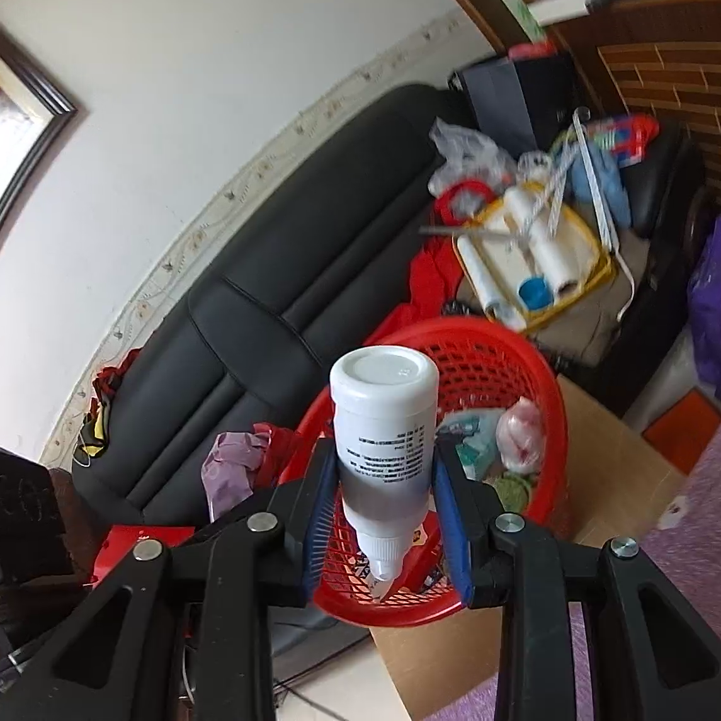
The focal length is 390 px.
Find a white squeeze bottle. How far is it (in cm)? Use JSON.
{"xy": [384, 438], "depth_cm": 9.8}
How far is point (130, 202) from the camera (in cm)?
94.8
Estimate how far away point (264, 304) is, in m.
0.954
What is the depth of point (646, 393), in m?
0.770
